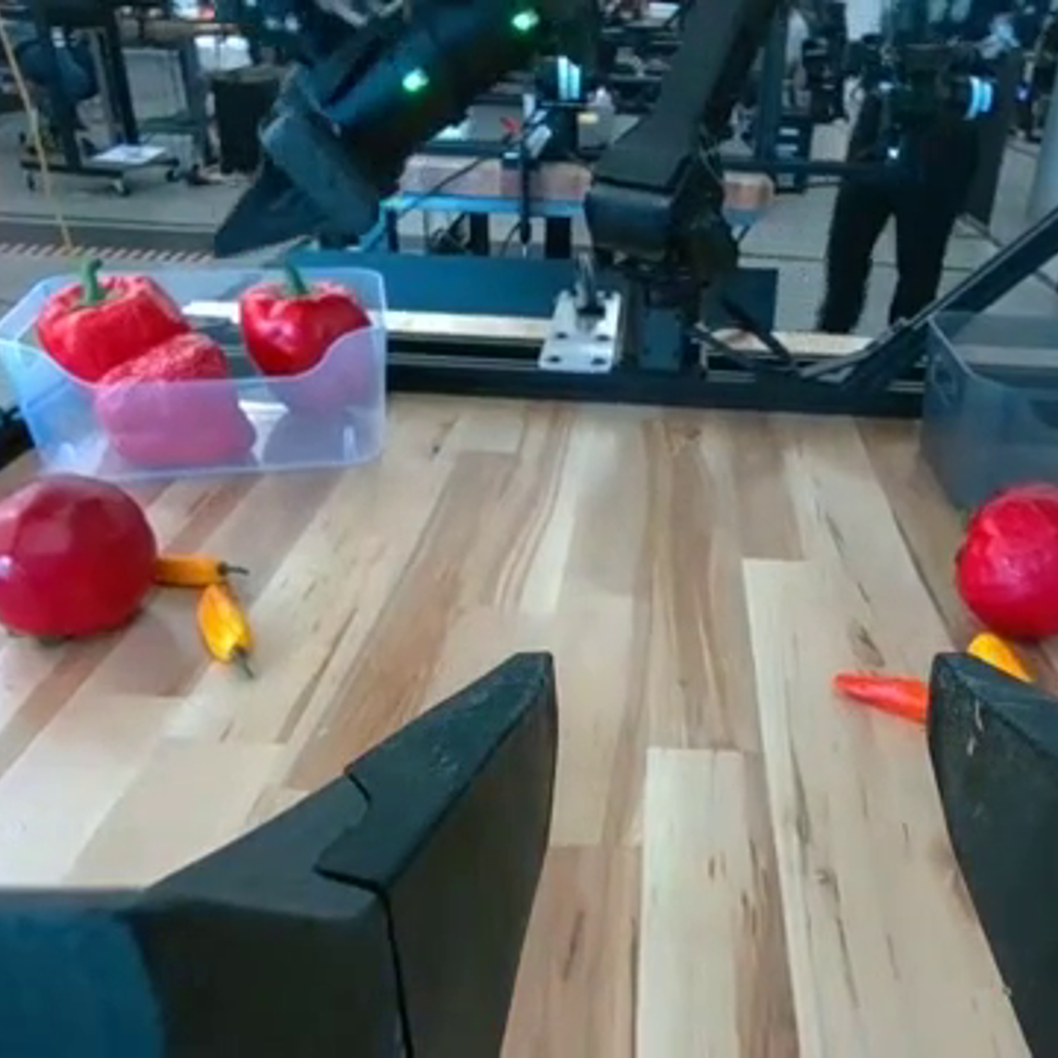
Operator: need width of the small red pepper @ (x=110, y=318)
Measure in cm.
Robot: 6.9 centimeters
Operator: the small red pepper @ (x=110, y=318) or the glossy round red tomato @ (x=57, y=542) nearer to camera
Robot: the glossy round red tomato
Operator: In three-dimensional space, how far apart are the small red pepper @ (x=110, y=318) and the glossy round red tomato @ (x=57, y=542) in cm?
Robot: 21.6 centimeters
